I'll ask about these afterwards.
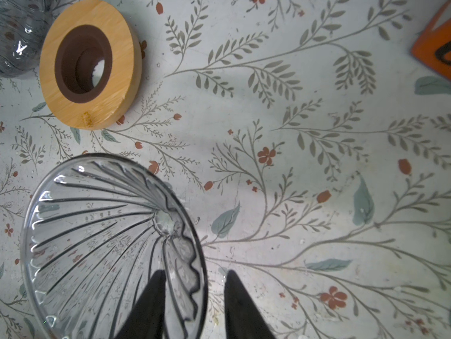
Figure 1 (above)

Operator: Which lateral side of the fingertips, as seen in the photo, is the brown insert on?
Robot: left
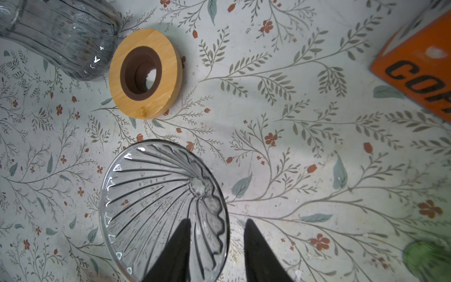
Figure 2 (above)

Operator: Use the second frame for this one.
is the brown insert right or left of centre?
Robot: left
